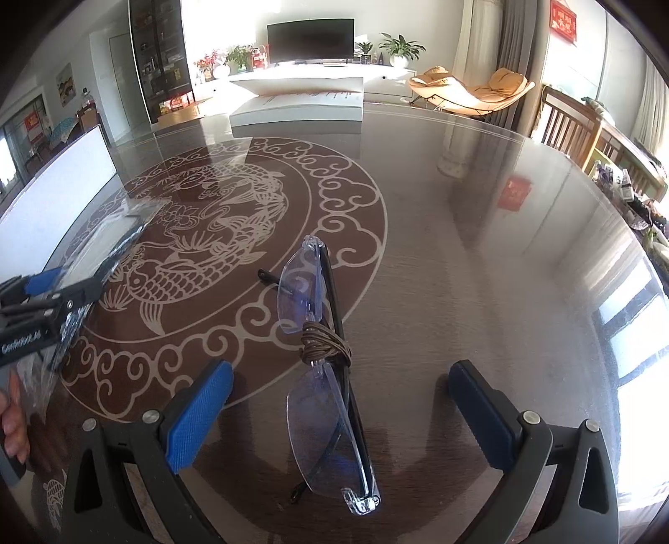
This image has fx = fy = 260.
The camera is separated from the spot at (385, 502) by 3.1 in.
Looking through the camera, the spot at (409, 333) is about 5.0 in away.
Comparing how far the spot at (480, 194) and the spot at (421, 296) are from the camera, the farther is the spot at (480, 194).
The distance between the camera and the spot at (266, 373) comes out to 4.5 in.
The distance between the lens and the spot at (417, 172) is 8.8 in.
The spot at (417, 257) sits 6.2 in from the camera.
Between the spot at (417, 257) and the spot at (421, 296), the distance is 1.2 in.
